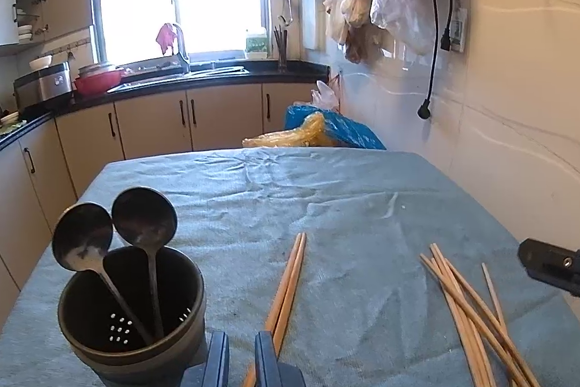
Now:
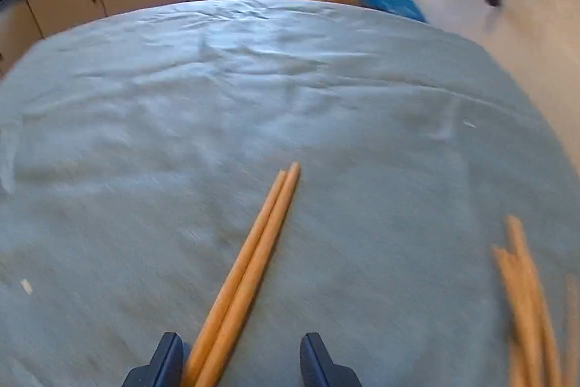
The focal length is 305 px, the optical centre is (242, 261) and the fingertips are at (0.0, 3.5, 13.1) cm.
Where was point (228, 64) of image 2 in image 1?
[267, 192]
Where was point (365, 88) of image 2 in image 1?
[342, 200]
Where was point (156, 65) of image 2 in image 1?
[223, 191]
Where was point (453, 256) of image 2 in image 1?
[398, 263]
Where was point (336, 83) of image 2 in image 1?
[327, 199]
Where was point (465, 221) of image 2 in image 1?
[404, 250]
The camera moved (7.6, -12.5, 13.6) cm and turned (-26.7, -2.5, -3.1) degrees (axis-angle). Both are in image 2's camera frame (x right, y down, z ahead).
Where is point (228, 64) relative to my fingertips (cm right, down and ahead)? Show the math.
Match in image 1: (267, 192)
Lens distortion: significant, but it mostly cancels in the depth
With the camera's turn undone = (267, 192) rotated by (26.7, 2.5, 3.1) degrees = (298, 12)
Shift in x = 298 - 228 = 70 px
Pixels from centre = 298 - 242 = 56 px
Depth = (focal length × move right - pixels from centre × move ahead) / shift = (305 × 7.6 - 56 × 13.6) / 70 = (2318 - 761.6) / 70 = 1556.4 / 70 = 22.2 cm
Right of the camera ≈ -1.2 cm
Down from the camera ≈ -16.9 cm
Offset = (right, down, depth) - fingertips = (-1.2, -16.9, 22.2) - (0.0, 3.5, 13.1) = (-1.2, -20.4, 9.1) cm
Between the fingers? no
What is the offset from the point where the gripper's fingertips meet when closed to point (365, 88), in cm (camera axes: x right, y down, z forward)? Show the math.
Match in image 1: (342, 200)
Lens distortion: too large to triangulate
Depth by eye ≈ 19.9 cm
Right of the camera ≈ 9.7 cm
Down from the camera ≈ -13.6 cm
Offset = (right, down, depth) - fingertips = (9.7, -13.6, 19.9) - (0.0, 3.5, 13.1) = (9.7, -17.1, 6.8) cm
Between the fingers? no
